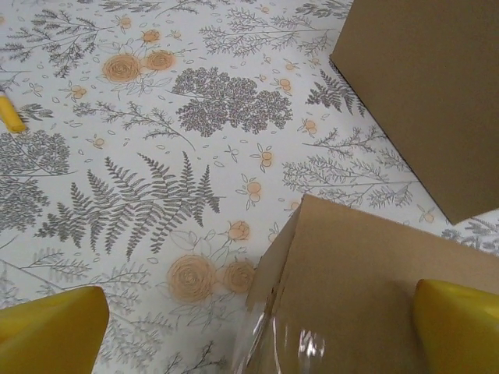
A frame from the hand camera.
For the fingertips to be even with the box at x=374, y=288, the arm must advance 0.006 m.
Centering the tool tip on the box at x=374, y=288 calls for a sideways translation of 0.038 m right.
